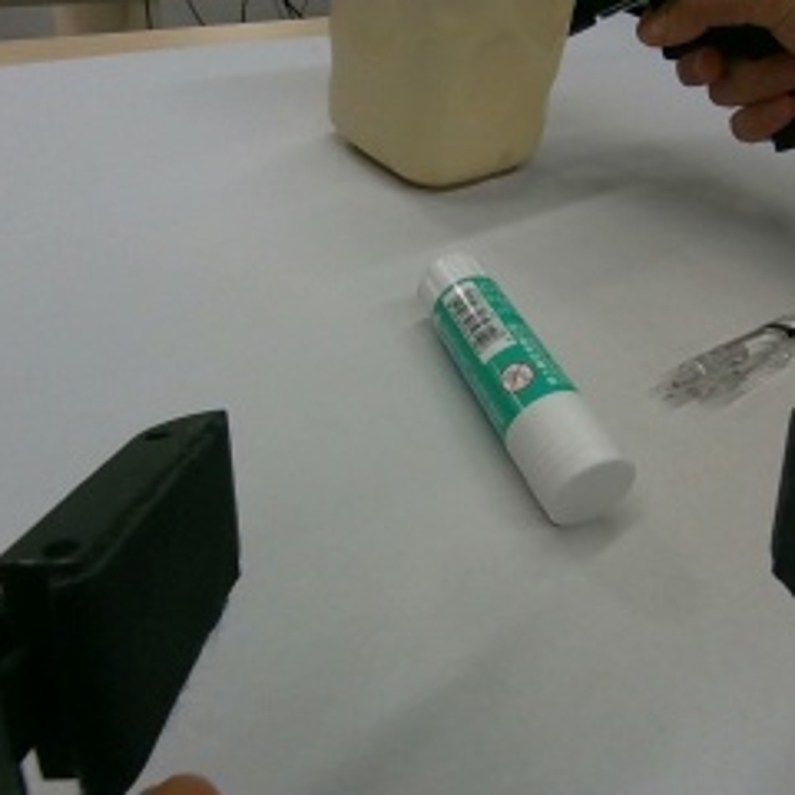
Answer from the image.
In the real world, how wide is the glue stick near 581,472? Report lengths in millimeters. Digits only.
23
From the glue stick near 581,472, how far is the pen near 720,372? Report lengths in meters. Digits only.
0.094
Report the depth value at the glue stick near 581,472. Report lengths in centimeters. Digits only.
18.0
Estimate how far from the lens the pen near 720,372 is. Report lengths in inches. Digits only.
9.7
